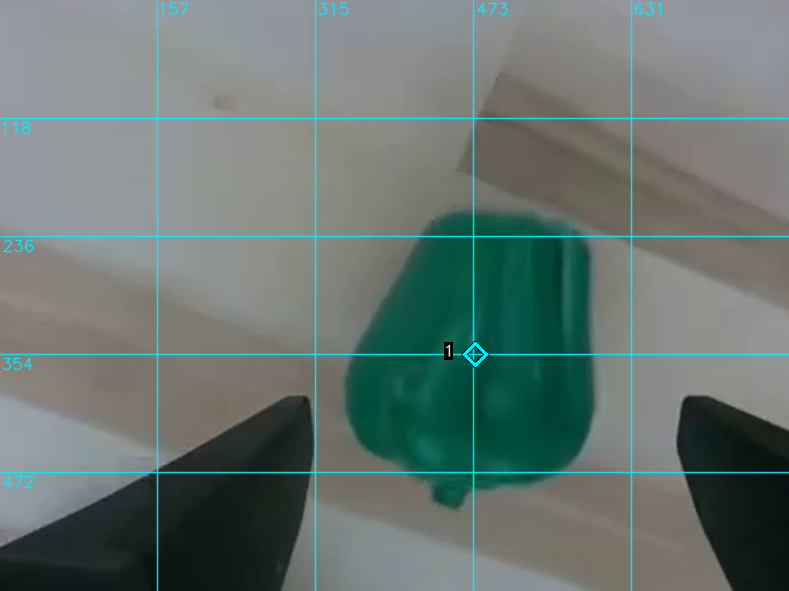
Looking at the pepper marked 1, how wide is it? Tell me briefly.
roughly 4.4 cm
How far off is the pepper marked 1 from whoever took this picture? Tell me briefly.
Somewhere near 11.1 cm.
